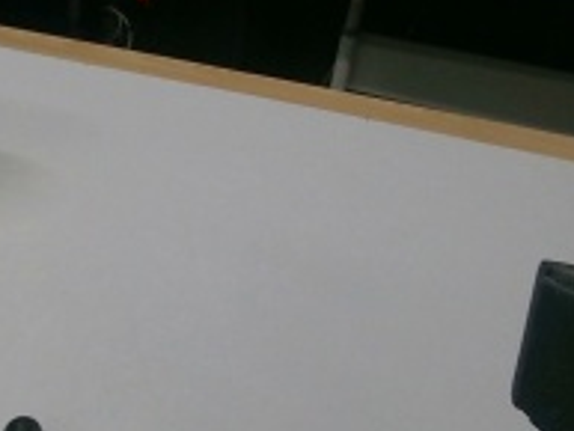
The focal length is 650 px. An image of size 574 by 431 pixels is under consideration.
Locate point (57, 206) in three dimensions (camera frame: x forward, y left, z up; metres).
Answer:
(0.292, 0.108, 0.005)

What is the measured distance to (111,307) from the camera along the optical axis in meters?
0.24

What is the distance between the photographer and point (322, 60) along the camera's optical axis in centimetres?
172.6

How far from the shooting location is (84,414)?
192 millimetres

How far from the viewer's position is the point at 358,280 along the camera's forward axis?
276 millimetres

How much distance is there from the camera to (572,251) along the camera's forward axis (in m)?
0.32

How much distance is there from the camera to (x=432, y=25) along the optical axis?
5.331ft

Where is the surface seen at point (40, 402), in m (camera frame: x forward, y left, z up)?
(0.193, 0.079, -0.060)

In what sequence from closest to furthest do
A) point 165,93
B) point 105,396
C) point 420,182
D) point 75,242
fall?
point 105,396, point 75,242, point 420,182, point 165,93

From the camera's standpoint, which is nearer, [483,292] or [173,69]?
[483,292]

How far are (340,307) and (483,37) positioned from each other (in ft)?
4.85

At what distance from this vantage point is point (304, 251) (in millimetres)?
289

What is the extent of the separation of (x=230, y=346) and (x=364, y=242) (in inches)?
3.75

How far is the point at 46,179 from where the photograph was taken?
31.2cm

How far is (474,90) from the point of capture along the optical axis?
5.473ft

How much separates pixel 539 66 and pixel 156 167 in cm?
144.6

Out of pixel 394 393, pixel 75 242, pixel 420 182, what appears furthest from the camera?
pixel 420 182

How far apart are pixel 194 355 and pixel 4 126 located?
21.2cm

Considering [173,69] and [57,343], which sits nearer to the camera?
[57,343]

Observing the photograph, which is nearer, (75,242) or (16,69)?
(75,242)

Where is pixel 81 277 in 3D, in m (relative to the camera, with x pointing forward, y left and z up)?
(0.251, 0.083, -0.025)

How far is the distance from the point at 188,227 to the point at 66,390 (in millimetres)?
110

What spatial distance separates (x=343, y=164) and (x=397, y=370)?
155mm
